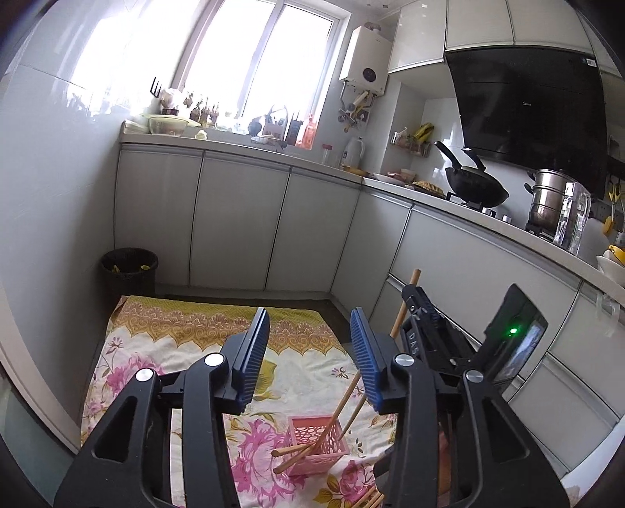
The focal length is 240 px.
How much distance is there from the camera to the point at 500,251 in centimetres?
57.2

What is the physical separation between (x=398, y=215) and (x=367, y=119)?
106.3 cm

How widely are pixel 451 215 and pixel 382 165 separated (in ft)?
2.886

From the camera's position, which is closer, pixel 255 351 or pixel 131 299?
pixel 255 351

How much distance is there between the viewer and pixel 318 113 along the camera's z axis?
1.518m

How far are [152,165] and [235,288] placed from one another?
2.397 ft

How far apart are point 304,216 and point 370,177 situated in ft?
1.882

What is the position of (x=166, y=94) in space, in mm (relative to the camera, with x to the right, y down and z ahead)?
(-893, -981, 1012)

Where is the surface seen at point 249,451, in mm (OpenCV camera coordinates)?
(-106, 327, 293)

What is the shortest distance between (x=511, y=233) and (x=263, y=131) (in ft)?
4.849

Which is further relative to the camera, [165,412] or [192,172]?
[192,172]

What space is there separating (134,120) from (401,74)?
1.573 m

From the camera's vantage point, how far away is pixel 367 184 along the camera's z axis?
3.828 ft

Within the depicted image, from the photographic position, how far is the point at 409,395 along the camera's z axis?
6.2 centimetres

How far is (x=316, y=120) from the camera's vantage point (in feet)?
5.030

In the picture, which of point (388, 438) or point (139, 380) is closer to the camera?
point (139, 380)

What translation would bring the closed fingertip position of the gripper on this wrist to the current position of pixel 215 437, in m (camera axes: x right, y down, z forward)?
(-0.026, 0.013, -0.084)

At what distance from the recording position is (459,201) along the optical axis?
0.957m

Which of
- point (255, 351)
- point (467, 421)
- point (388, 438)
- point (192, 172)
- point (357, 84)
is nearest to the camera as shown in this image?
point (467, 421)

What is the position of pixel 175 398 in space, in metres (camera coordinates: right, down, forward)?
(-0.048, 0.050, 0.063)

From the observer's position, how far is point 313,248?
1279mm

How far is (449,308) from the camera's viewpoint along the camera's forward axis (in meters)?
0.729

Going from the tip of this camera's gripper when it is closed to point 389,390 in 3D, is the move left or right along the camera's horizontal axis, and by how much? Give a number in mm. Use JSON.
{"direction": "right", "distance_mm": 26}

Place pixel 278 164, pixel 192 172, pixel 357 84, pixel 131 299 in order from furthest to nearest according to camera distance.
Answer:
1. pixel 357 84
2. pixel 278 164
3. pixel 192 172
4. pixel 131 299

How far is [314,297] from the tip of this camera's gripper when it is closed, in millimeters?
1316

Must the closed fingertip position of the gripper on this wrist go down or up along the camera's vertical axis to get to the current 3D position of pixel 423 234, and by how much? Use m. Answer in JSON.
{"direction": "up", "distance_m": 0.117}

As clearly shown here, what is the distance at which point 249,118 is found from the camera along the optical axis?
4.692ft
